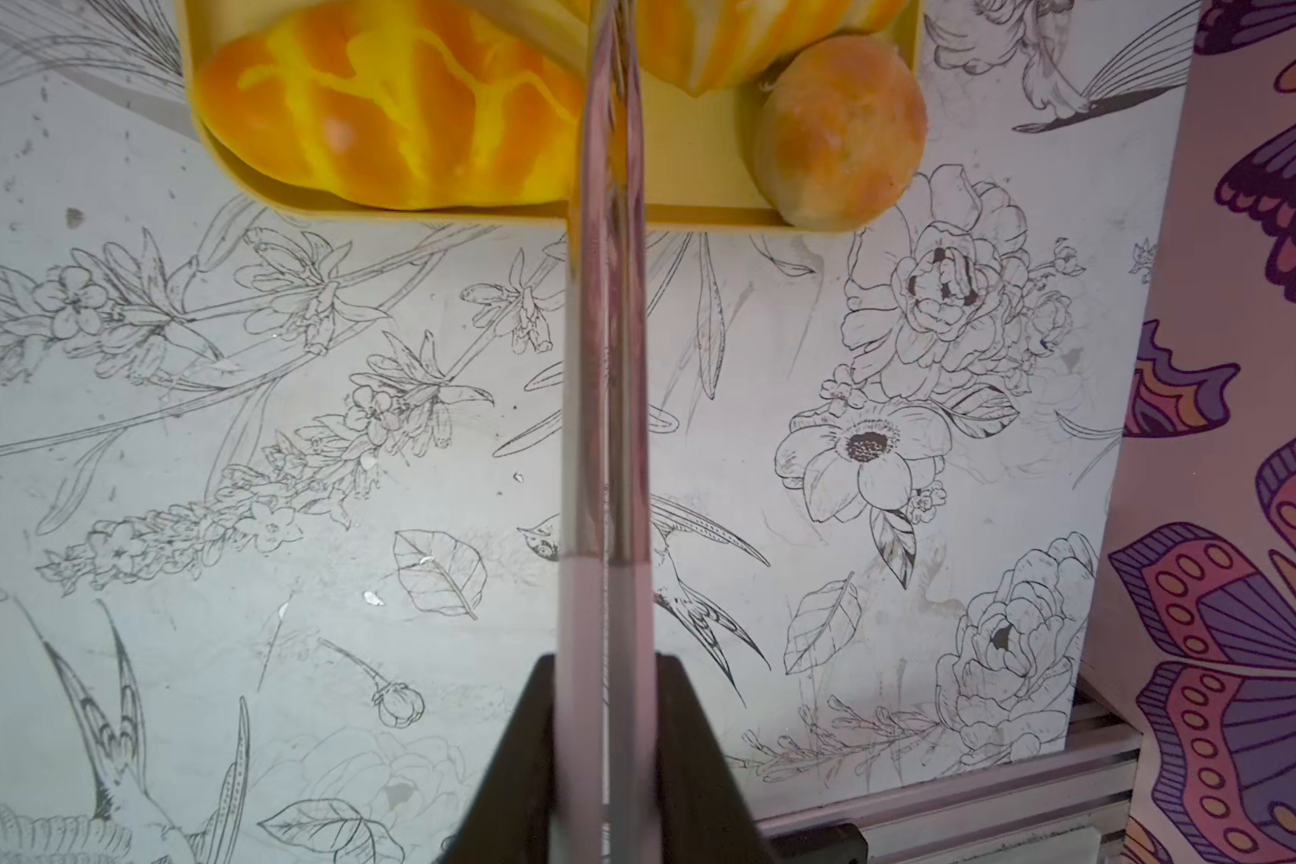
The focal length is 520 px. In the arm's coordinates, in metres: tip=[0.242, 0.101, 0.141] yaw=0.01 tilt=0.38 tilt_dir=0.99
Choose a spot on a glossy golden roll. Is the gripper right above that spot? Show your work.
Glossy golden roll: pixel (388, 102)
Where the gripper would land: (613, 688)
Error right in the image ≈ -0.049 m
Error up in the image ≈ 0.118 m
Image right, in the arm's axes = (cos(yaw), sin(yaw)) = (cos(0.01), sin(0.01)) = (1.000, 0.010)
Image up, in the arm's axes = (-sin(yaw), cos(yaw)) = (-0.010, 1.000)
Move = error right × image right + error up × image up = -0.049 × (1.000, 0.010) + 0.118 × (-0.010, 1.000) = (-0.050, 0.118) m
New position = tip + move = (0.242, 0.101) + (-0.050, 0.118) = (0.192, 0.219) m
Distance to move = √((-0.050)² + 0.118²) = 0.128 m
Lined up (within 0.02 m)? 0.128 ≥ 0.02, so no
